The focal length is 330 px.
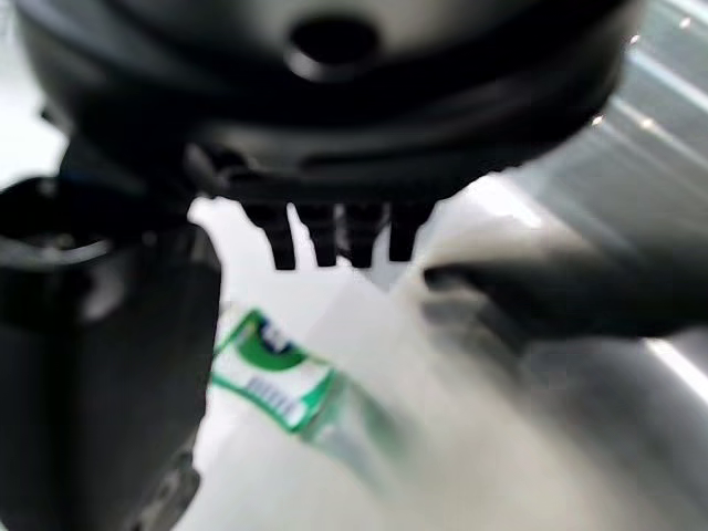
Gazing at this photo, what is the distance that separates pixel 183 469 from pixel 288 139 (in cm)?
6.6

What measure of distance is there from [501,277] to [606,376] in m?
0.07

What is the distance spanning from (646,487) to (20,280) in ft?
0.67

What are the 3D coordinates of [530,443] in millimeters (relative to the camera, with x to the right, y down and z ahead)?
(86, 81, 162)

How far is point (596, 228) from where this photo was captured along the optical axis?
0.600 feet

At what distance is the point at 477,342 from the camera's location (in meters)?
0.20

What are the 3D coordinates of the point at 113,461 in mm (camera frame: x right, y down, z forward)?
(-38, 29, 53)

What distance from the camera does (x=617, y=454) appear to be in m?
0.14

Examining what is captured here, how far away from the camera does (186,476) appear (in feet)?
0.23

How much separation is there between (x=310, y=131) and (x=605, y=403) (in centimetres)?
17.7

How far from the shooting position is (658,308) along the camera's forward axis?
0.15 meters

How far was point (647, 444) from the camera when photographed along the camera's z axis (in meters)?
0.14

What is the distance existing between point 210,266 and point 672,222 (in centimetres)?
21.0

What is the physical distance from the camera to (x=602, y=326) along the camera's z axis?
16.4 cm

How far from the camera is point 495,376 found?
18.4 centimetres

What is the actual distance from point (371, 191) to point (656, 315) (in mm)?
166

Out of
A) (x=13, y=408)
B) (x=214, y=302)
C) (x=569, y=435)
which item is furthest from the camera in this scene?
(x=569, y=435)

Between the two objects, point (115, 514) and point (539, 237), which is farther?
point (539, 237)

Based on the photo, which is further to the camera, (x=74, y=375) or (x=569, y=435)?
(x=569, y=435)

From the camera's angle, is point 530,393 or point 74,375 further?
point 530,393

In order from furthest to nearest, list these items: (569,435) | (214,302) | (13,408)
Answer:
1. (569,435)
2. (214,302)
3. (13,408)

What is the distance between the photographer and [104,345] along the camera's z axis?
47mm

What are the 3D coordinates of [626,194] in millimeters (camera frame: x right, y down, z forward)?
(149, -45, 181)
